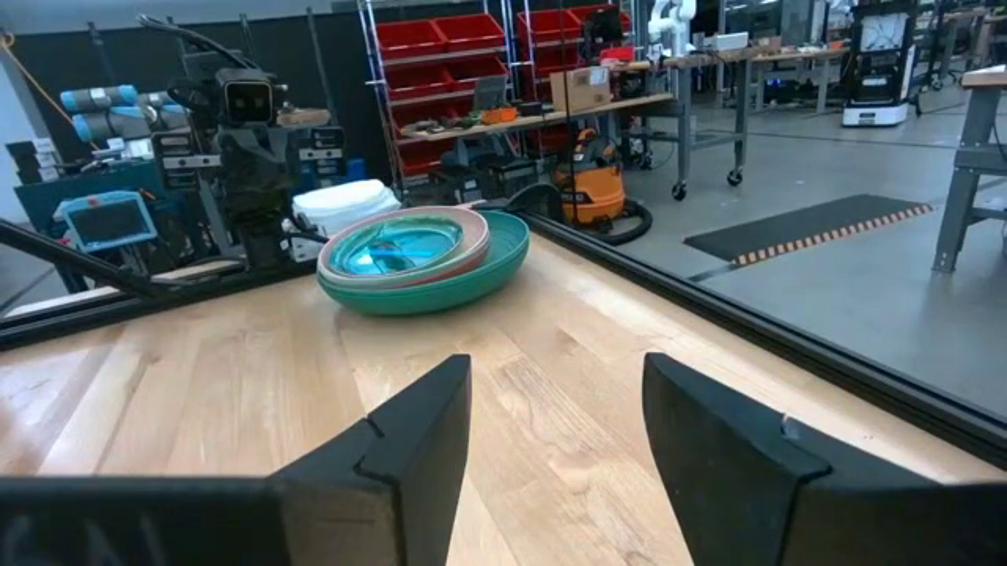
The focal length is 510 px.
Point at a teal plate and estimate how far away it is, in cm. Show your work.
Pixel: (403, 244)
Edge pixels: (331, 257), (461, 235)
Span in the image = sqrt((461 - 331)^2 + (257 - 235)^2) = 132 px
Actual span: about 15.0 cm
Distance from the camera = focal length * actual span / span in the image = 510 * 15.0 / 132 = 58.0 cm
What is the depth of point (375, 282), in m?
0.503
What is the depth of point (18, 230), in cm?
58.2
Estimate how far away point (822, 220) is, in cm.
299.0
